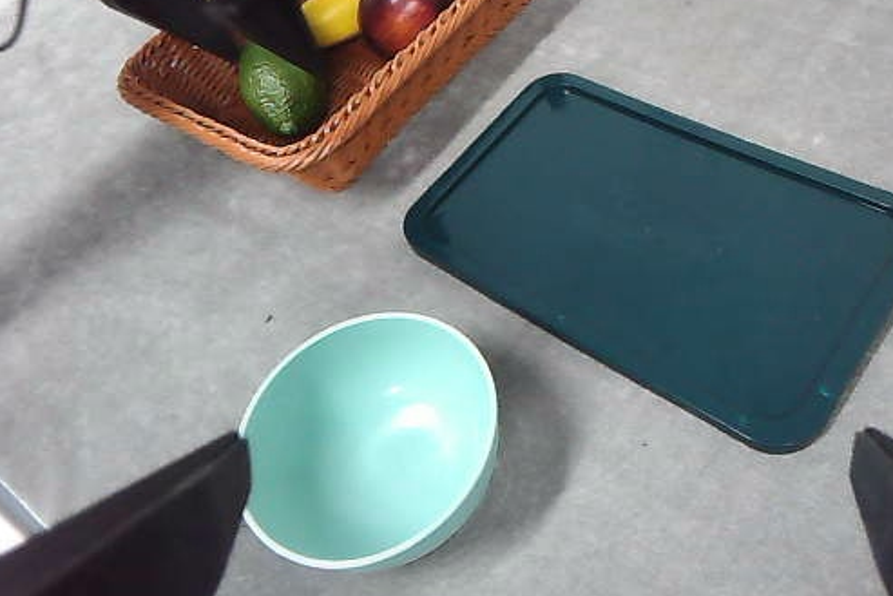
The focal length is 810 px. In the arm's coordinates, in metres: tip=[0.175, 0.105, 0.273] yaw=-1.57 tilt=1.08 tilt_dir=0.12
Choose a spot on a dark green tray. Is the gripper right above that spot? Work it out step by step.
Dark green tray: at (671, 252)
Where the gripper would land: below the picture
Error right in the picture ~ 0.015 m
Error up in the picture ~ 0.234 m
Picture right, in the arm's axes = (cos(yaw), sin(yaw)) = (cos(-1.57), sin(-1.57)) = (0.001, -1.000)
Picture up, in the arm's axes = (-sin(yaw), cos(yaw)) = (1.000, 0.001)
Move = error right * picture right + error up * picture up = 0.015 * (0.001, -1.000) + 0.234 * (1.000, 0.001) = (0.234, -0.015) m
New position = tip + move = (0.175, 0.105) + (0.234, -0.015) = (0.409, 0.090) m
Distance to move = sqrt(0.234**2 + (-0.015)**2) = 0.234 m
Lined up (within 0.02 m)? 0.234 >= 0.02, so no
